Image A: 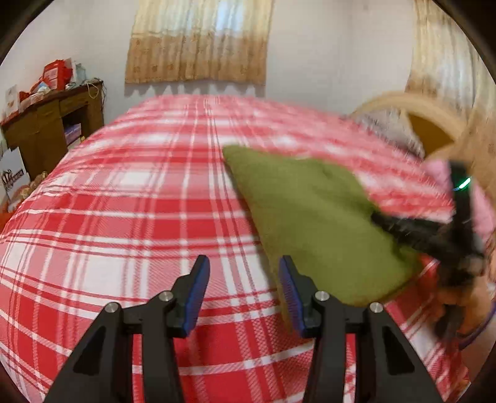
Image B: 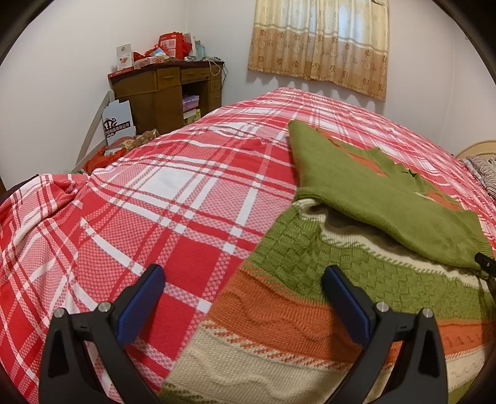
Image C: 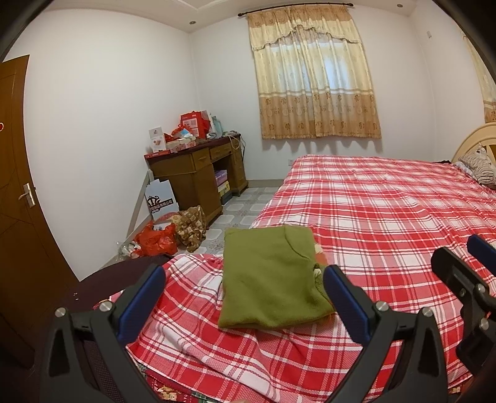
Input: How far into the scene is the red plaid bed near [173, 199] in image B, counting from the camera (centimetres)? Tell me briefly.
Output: About 14.9 centimetres from the camera.
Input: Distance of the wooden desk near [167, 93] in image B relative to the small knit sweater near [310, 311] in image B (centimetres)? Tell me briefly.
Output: Roughly 158.2 centimetres in a straight line.
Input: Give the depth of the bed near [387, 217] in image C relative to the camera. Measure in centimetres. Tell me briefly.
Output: 48.5 centimetres, roughly.
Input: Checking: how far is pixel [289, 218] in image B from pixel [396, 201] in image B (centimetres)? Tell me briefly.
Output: About 13.6 centimetres.
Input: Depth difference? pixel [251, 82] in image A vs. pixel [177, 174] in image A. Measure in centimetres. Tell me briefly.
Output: About 144.3 centimetres further away.
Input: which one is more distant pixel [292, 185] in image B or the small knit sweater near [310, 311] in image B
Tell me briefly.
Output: It's pixel [292, 185] in image B.
